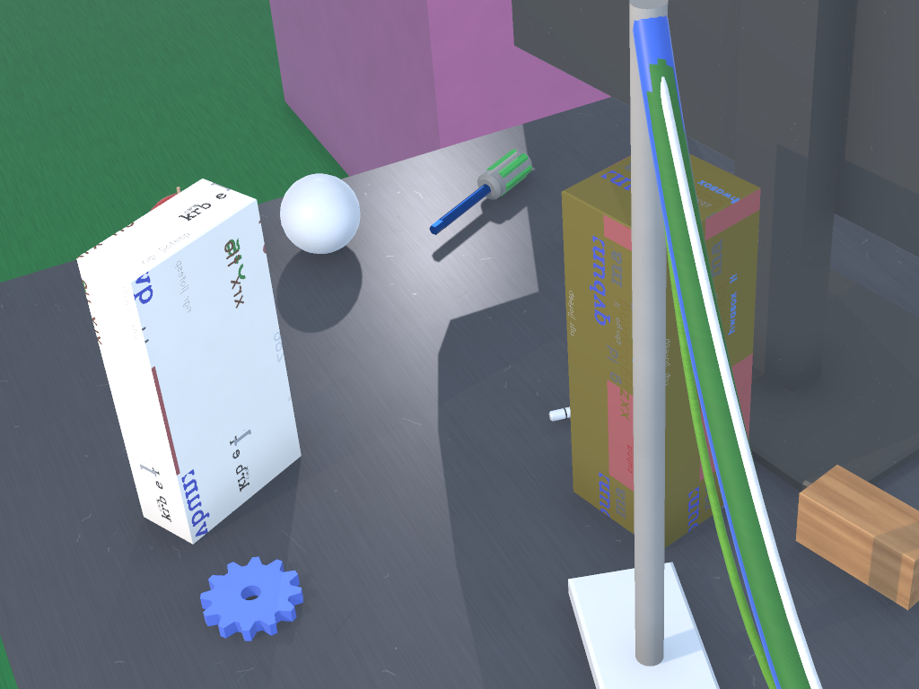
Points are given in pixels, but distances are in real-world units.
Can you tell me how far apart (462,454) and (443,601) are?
121 millimetres

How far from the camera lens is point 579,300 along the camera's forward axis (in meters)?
0.841

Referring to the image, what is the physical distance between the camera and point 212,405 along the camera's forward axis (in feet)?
2.931

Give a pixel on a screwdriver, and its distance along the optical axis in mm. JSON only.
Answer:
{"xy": [490, 185], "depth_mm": 1181}

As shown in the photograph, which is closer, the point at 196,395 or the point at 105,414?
the point at 196,395

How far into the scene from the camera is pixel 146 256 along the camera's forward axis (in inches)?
32.59

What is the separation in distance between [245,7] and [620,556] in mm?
2713

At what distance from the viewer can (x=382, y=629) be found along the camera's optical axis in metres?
0.859

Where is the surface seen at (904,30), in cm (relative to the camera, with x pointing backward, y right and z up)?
(-81.9, 22.6, 15.9)

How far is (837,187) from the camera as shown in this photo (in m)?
0.908

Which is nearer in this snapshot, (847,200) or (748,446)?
(748,446)

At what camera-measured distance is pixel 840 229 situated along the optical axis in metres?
1.130

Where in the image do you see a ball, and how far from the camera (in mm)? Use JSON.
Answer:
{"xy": [319, 213], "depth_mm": 1114}

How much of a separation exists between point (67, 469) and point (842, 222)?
1.826 ft

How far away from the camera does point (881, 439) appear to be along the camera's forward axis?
0.936 metres

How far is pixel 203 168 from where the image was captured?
2889mm

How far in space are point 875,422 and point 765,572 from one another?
0.427 m

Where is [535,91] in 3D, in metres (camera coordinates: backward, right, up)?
(-2.364, 0.111, 0.371)

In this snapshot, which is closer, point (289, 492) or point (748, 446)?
point (748, 446)
